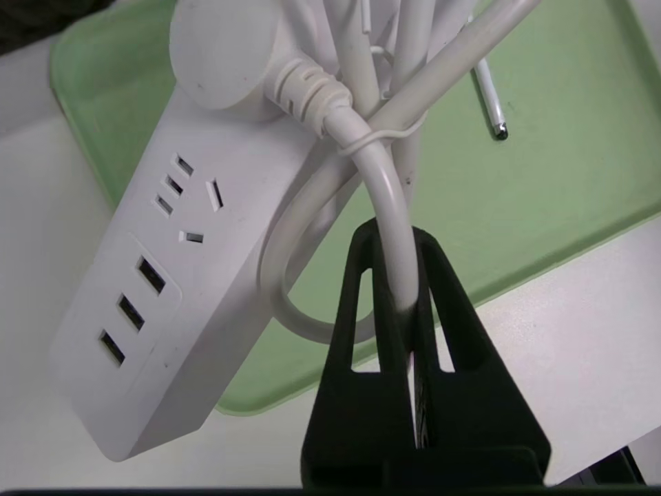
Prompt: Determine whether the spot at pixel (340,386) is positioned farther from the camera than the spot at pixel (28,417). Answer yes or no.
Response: no

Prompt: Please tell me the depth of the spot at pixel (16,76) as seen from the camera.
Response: 29.2 centimeters

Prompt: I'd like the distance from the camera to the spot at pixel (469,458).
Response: 7.8 centimeters

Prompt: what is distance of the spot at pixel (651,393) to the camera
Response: 30.3 centimeters

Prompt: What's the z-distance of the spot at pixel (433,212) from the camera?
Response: 30.0 centimeters

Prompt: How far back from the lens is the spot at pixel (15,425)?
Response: 28.3 centimeters

